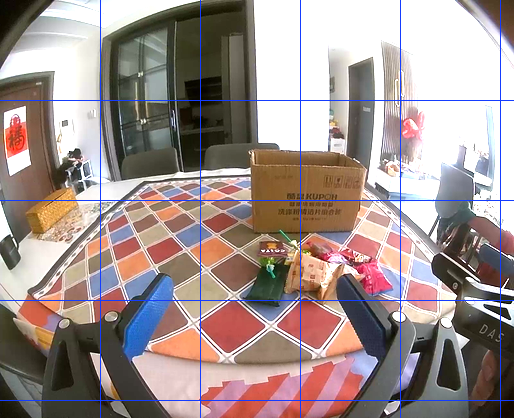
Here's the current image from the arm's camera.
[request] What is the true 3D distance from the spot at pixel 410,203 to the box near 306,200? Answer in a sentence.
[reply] Going straight from the spot at pixel 410,203 to the box near 306,200 covers 2.75 metres.
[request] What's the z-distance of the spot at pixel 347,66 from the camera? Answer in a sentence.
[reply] By my estimate, the spot at pixel 347,66 is 2.50 metres from the camera.
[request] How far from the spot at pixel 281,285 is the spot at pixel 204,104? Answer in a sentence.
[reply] The Euclidean distance from the spot at pixel 204,104 to the spot at pixel 281,285 measures 3.69 metres.
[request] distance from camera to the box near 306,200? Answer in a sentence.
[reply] The image puts the box near 306,200 at a depth of 0.37 metres.
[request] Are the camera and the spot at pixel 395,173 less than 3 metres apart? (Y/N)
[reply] Y
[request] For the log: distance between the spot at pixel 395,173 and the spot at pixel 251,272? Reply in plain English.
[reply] Straight-line distance, the spot at pixel 395,173 to the spot at pixel 251,272: 2.43 metres.
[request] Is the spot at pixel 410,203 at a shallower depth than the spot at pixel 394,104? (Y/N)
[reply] N
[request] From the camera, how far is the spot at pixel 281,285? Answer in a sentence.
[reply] The spot at pixel 281,285 appears at a camera distance of 0.28 metres.
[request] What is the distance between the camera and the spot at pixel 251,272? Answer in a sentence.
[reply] From the lens, the spot at pixel 251,272 is about 0.32 metres away.
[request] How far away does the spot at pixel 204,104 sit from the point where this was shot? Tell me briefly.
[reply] The spot at pixel 204,104 sits 3.10 metres from the camera.
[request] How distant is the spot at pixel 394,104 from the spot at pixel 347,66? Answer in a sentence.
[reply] The spot at pixel 394,104 lies at a distance from the spot at pixel 347,66 of about 1.42 metres.
